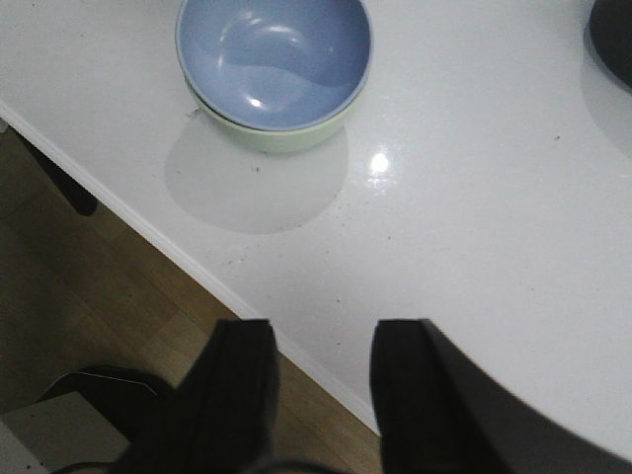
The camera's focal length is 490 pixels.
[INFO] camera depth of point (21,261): 1.181 m
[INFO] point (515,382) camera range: 0.316 m
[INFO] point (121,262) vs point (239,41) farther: Point (121,262)
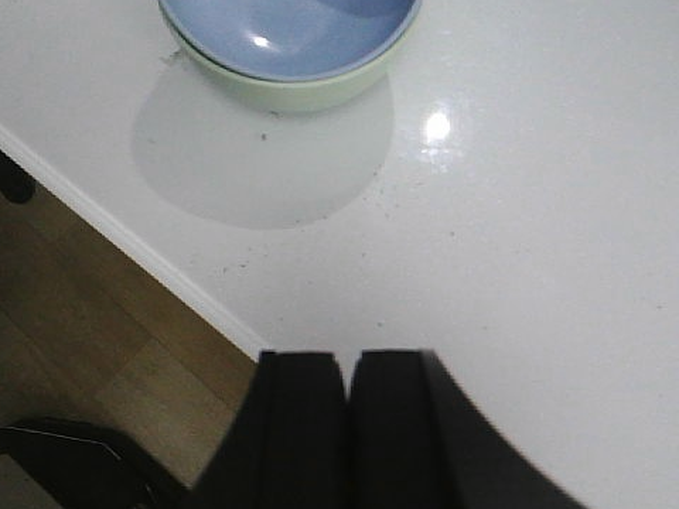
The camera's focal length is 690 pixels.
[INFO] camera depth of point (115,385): 1.120 m
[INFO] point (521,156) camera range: 0.374 m
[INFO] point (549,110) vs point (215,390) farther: Point (215,390)
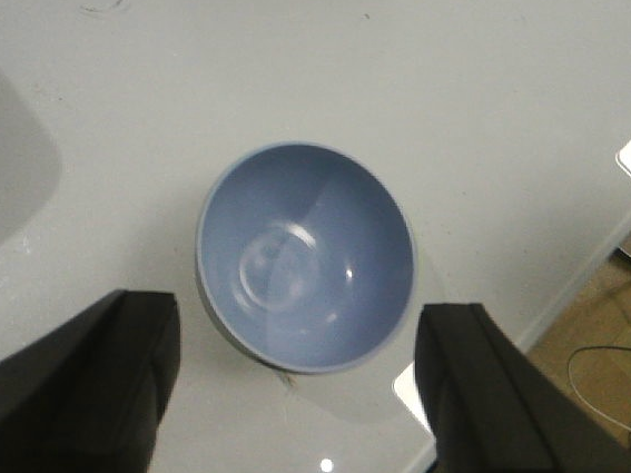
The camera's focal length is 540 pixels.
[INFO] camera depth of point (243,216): 0.340 m
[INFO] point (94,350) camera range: 0.094 m
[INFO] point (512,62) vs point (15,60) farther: Point (512,62)
